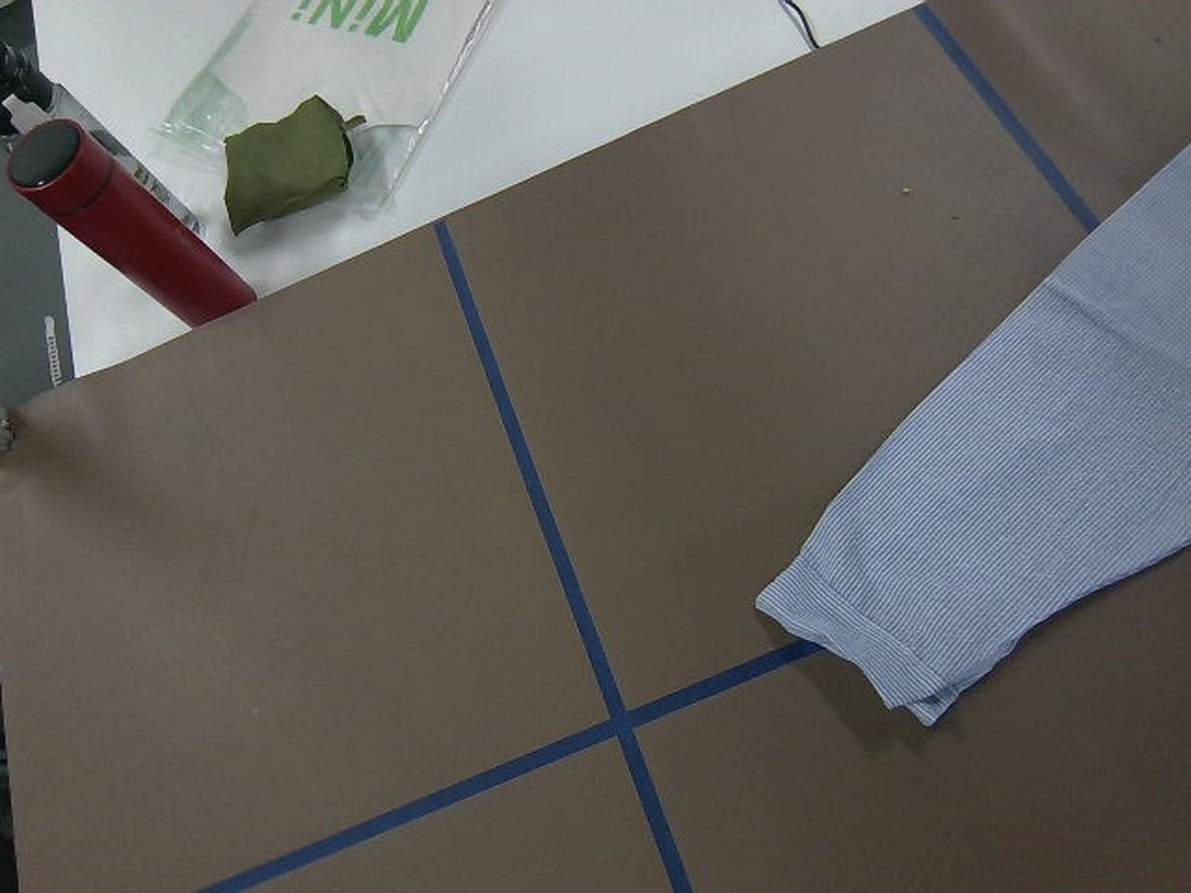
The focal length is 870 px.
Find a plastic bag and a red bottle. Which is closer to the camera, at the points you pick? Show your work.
Plastic bag: pixel (382, 60), depth: about 88.0 cm
Red bottle: pixel (60, 168), depth: about 60.9 cm
Compare the depths: 60.9 < 88.0
Closer: red bottle
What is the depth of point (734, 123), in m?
0.65
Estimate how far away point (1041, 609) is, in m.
0.48
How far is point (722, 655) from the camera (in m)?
0.51
